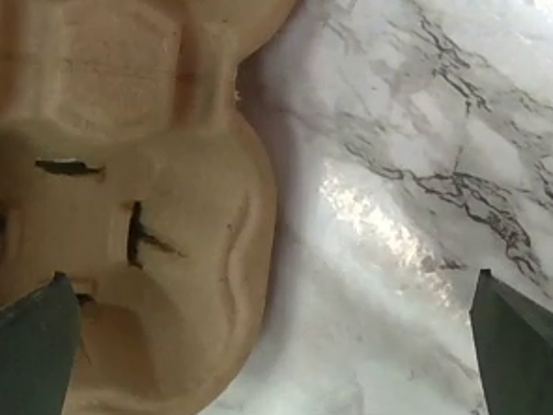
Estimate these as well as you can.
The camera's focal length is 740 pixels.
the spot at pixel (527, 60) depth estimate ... 0.197 m.
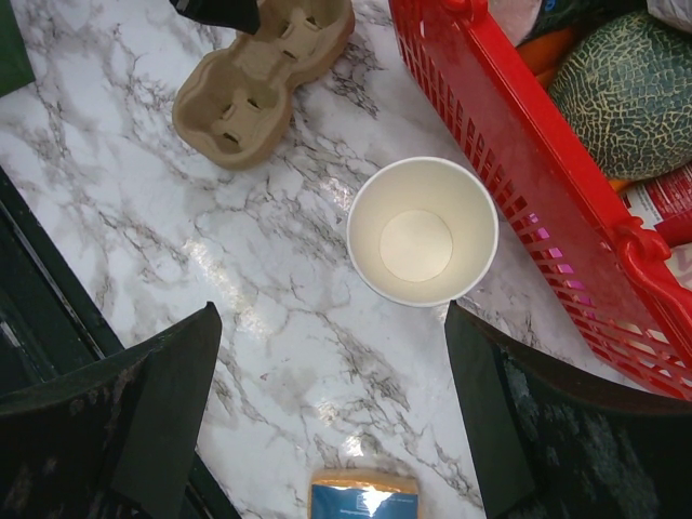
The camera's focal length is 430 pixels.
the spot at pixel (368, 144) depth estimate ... 0.460 m.
